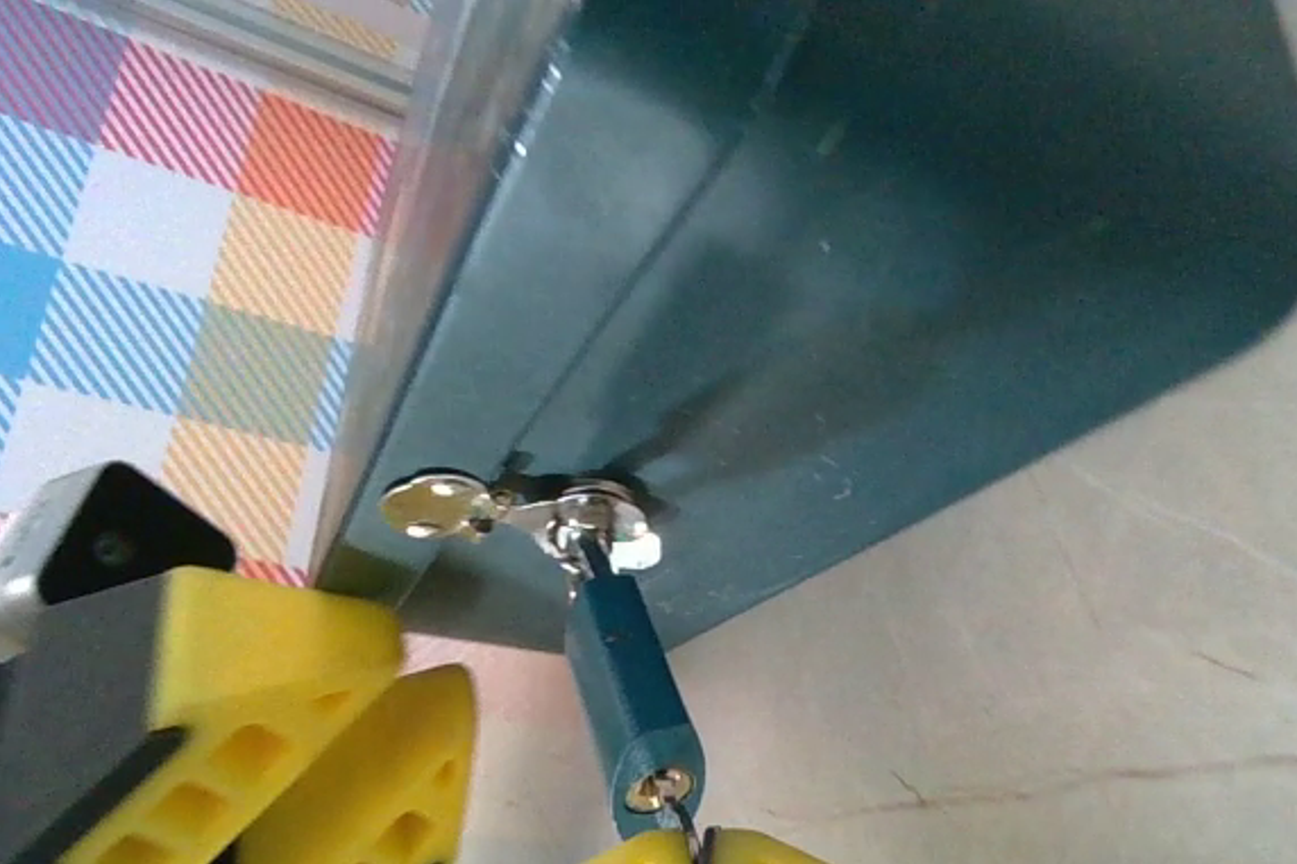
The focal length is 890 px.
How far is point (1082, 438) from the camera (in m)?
0.107
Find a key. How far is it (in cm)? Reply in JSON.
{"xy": [672, 801], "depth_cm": 9.8}
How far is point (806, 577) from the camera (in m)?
0.154
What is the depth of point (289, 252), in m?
0.661
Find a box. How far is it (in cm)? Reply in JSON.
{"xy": [880, 270], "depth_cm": 7.7}
